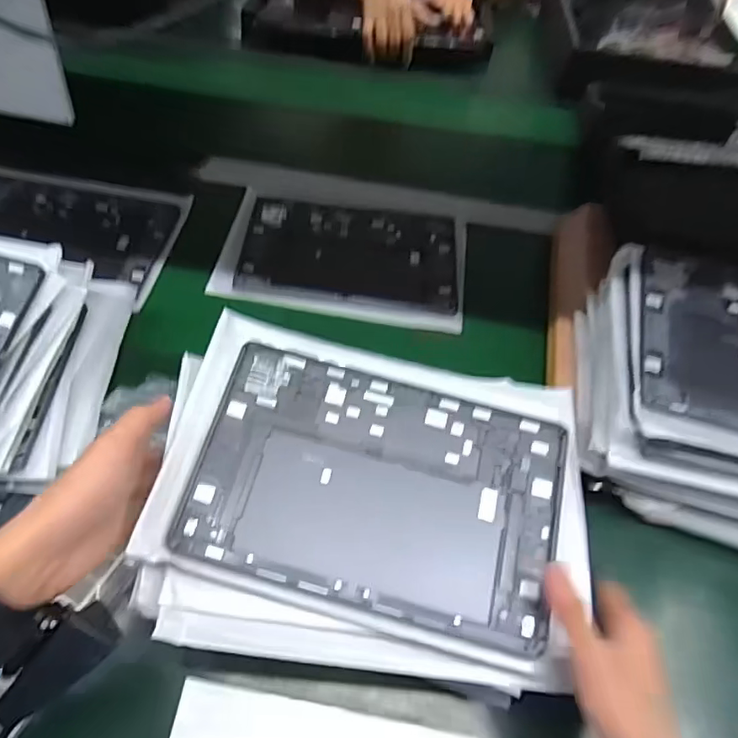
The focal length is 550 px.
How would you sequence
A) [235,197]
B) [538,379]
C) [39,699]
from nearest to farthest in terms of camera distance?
[39,699] < [538,379] < [235,197]

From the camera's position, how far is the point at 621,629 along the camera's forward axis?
0.356 meters

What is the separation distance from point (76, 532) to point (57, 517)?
0.014 m

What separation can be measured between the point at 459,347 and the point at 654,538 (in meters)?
0.255

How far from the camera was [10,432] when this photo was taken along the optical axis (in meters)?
0.412

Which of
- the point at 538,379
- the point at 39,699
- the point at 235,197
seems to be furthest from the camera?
the point at 235,197

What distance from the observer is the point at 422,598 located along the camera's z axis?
1.190 feet

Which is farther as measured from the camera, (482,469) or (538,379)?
(538,379)

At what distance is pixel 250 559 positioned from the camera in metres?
0.355

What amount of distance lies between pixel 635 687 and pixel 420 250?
19.94 inches

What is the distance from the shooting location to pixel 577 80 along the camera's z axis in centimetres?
92.7

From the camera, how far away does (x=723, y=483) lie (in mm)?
459

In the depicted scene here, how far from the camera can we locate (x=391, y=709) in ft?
1.283

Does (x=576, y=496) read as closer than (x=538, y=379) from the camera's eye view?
Yes

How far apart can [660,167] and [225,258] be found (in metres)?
0.652

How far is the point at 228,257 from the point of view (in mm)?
647

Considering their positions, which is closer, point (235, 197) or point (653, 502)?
point (653, 502)

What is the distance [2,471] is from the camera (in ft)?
1.320

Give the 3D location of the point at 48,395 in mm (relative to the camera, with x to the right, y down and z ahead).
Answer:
(-271, 23, 445)

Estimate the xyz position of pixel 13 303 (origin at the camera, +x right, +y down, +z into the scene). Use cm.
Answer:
(-28.8, -5.2, 42.8)

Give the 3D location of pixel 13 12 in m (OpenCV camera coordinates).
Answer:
(-0.366, -0.363, 0.562)

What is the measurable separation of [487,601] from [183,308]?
41.8cm

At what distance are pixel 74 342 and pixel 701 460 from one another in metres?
0.532
